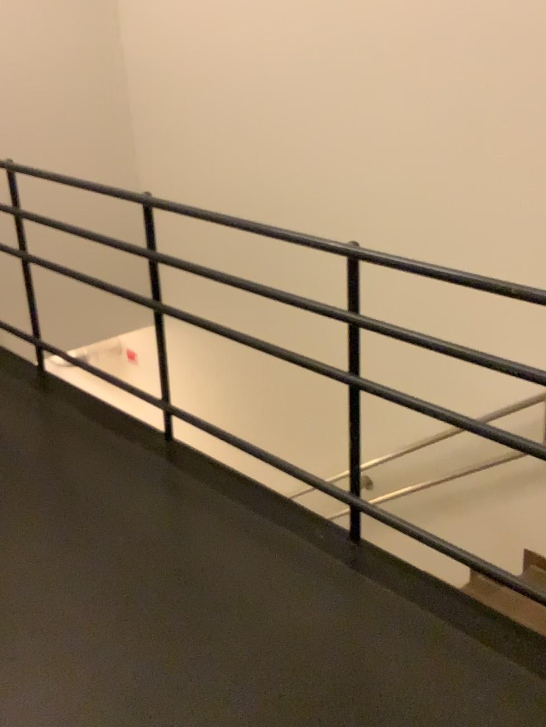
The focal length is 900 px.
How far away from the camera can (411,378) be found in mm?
3838

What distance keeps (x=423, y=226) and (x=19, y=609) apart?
2.13 m

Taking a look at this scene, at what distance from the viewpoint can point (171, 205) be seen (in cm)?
283

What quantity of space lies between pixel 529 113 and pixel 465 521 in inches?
71.2

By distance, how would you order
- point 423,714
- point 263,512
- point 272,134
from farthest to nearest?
1. point 272,134
2. point 263,512
3. point 423,714

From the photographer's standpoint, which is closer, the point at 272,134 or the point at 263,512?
the point at 263,512

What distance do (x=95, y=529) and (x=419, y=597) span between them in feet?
3.30

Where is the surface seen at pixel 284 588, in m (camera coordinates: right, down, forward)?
(0.03, 0.60, 2.43)

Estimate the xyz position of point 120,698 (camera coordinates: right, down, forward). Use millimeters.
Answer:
(-345, 761, 2086)

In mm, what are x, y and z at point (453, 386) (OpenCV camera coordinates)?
(744, 96, 3697)

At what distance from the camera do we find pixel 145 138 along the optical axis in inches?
195

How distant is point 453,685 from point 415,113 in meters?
2.25

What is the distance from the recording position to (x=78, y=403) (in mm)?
3606

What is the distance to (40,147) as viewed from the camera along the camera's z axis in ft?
15.5

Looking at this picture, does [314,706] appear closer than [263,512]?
Yes

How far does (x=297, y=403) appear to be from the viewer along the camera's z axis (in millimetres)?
4813

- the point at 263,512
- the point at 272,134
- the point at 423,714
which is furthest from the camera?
the point at 272,134

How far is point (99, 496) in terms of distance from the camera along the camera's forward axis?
2941mm

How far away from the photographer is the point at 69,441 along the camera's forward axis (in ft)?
10.9

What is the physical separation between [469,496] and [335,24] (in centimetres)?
208

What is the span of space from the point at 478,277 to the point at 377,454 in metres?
2.27

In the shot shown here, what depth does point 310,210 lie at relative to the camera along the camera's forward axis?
162 inches
